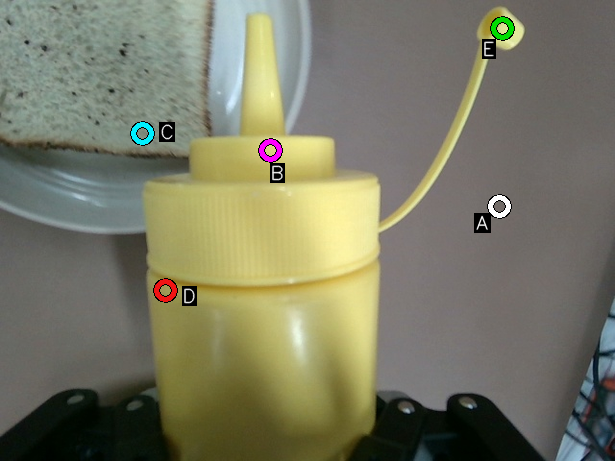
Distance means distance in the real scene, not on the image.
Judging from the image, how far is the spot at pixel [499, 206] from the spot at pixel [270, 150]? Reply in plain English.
The spot at pixel [499, 206] and the spot at pixel [270, 150] sit about 30.5 centimeters from each other.

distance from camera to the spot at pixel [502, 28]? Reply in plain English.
The distance between the lens and the spot at pixel [502, 28] is 13.2 centimeters.

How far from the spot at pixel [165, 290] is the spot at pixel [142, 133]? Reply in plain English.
The direct distance between the spot at pixel [142, 133] and the spot at pixel [165, 290] works out to 15.6 centimeters.

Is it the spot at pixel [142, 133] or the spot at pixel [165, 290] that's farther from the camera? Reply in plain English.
For the spot at pixel [142, 133] versus the spot at pixel [165, 290], the deeper object is the spot at pixel [142, 133].

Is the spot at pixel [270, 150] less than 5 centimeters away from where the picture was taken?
no

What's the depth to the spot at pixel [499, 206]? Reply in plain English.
The z-distance from the camera to the spot at pixel [499, 206] is 32.6 centimeters.

